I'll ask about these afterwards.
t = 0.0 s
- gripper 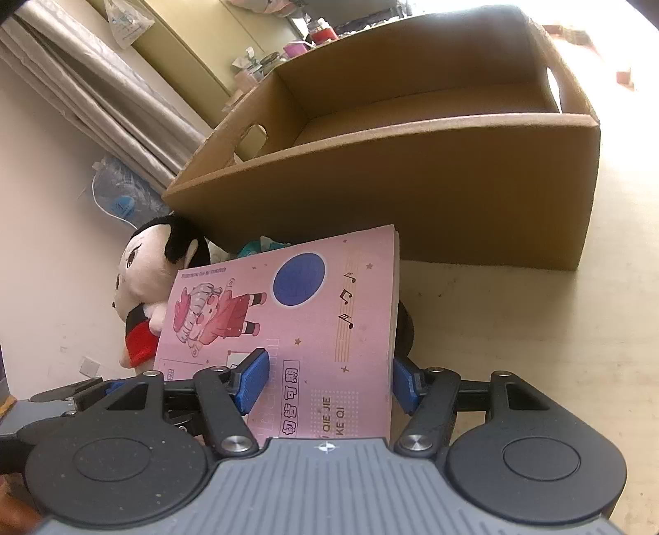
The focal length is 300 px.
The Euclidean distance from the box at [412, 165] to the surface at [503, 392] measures 10 cm.
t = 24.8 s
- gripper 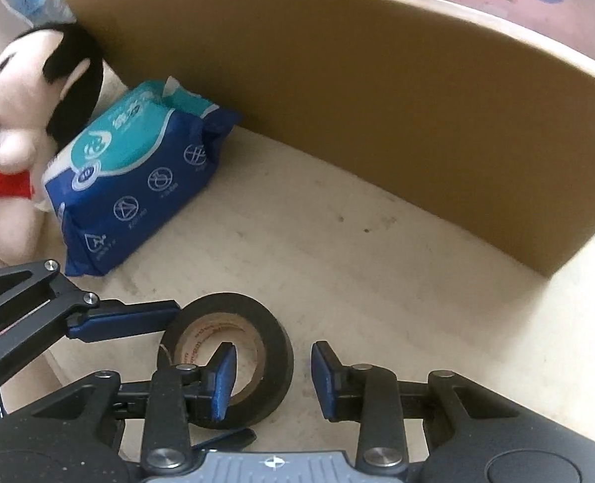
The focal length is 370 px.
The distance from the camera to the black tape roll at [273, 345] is 14 cm.
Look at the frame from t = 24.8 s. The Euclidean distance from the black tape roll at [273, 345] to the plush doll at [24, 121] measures 24 cm.
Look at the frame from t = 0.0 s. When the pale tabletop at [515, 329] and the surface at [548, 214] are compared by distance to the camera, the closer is the surface at [548, 214].
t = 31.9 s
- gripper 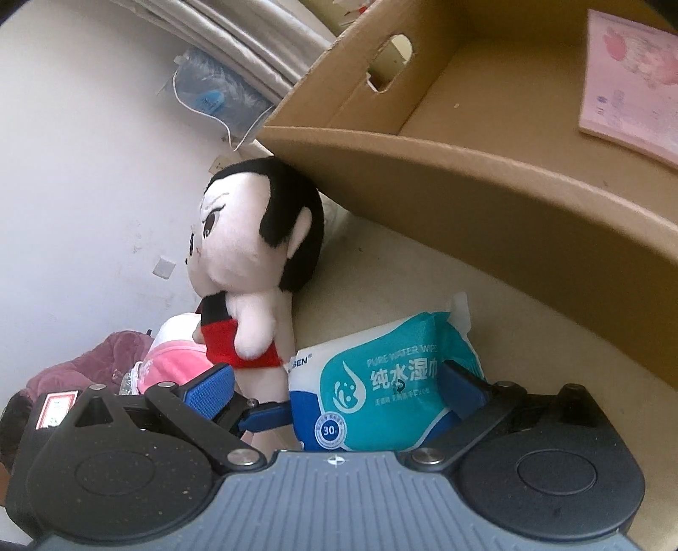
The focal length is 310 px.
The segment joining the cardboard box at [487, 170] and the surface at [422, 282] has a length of 13 cm.
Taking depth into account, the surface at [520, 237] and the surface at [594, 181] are 12 cm apart.
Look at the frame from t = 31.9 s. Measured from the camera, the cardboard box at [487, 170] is 8 cm away.
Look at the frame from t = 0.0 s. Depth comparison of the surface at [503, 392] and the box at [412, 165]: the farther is the box at [412, 165].
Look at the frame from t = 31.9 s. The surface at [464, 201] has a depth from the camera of 10 cm.
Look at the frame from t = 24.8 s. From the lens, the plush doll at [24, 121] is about 21 cm away.
